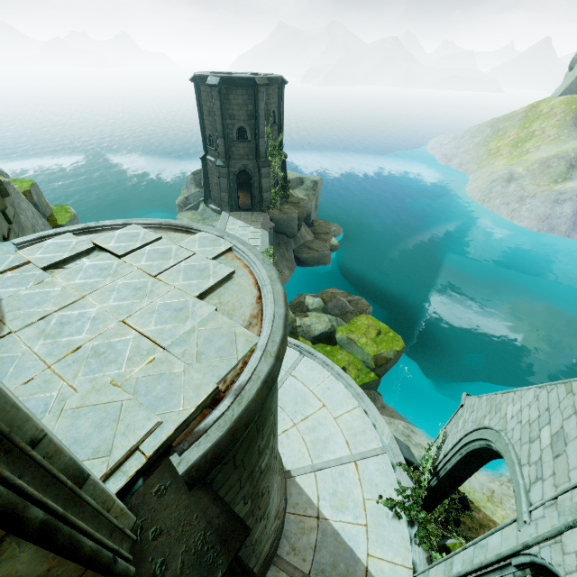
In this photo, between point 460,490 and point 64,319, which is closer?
point 64,319

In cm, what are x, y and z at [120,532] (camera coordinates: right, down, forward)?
(-110, 160, 189)

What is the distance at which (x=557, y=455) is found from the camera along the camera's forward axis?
416 cm

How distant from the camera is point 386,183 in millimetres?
63156

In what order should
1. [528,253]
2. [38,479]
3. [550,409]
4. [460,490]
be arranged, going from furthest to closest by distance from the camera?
[528,253]
[460,490]
[550,409]
[38,479]

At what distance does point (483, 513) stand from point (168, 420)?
15.1 m

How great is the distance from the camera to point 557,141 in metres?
44.7

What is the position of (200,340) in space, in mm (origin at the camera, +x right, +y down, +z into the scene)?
(-1124, 663, 3689)

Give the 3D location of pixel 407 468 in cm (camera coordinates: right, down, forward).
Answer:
(400, 602, 965)

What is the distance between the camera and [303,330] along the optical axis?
56.7 feet

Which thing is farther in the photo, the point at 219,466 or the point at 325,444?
the point at 325,444

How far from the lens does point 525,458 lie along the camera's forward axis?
4.93m

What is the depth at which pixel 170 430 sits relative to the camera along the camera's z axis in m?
2.74

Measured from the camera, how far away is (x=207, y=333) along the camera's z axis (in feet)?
12.4

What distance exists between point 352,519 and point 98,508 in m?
9.60

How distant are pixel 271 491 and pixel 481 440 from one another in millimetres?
5338

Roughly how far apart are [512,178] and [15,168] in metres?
107

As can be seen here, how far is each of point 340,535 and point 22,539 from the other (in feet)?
32.6

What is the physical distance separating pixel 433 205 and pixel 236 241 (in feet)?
176

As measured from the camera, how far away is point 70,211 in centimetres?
1283

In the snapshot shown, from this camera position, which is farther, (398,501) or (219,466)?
(398,501)

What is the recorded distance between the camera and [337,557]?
805cm

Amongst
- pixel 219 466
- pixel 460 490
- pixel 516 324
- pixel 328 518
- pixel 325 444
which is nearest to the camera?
pixel 219 466
